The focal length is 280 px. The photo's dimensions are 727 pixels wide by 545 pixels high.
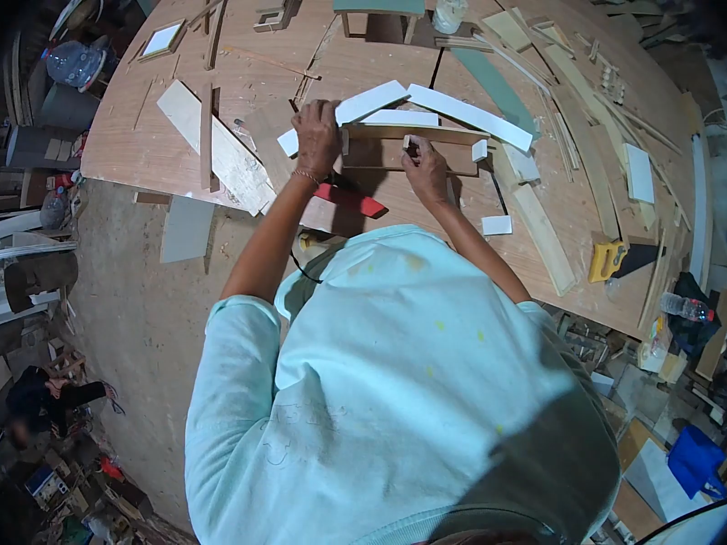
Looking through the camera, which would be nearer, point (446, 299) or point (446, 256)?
point (446, 299)

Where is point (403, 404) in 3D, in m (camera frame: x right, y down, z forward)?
(0.028, 0.094, 0.182)

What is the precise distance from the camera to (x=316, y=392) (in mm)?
197

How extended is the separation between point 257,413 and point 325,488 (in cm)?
8.6

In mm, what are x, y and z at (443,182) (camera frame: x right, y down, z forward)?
(129, -146, 422)

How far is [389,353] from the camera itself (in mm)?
216

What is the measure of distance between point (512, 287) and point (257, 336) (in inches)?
12.79

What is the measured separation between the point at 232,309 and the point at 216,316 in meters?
0.02

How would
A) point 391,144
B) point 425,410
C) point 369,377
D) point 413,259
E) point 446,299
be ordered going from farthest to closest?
1. point 391,144
2. point 413,259
3. point 446,299
4. point 369,377
5. point 425,410

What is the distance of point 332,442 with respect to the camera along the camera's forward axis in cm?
15.7

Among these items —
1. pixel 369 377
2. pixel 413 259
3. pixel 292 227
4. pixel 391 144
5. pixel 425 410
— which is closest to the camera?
pixel 425 410

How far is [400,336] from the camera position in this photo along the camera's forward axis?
23.1 centimetres

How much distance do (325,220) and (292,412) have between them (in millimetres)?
397

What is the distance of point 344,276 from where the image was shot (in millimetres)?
294

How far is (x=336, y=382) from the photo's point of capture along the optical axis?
20.8cm

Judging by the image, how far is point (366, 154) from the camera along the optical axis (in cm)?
48.1

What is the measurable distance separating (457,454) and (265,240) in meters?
0.32

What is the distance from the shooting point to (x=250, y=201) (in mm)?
497

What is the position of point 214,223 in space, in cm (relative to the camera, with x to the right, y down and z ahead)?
(-77.6, -26.0, 129.3)

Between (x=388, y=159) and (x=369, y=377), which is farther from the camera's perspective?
(x=388, y=159)

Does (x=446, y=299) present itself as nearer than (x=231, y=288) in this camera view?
Yes

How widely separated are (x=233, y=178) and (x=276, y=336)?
0.37m

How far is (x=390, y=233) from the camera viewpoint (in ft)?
1.53
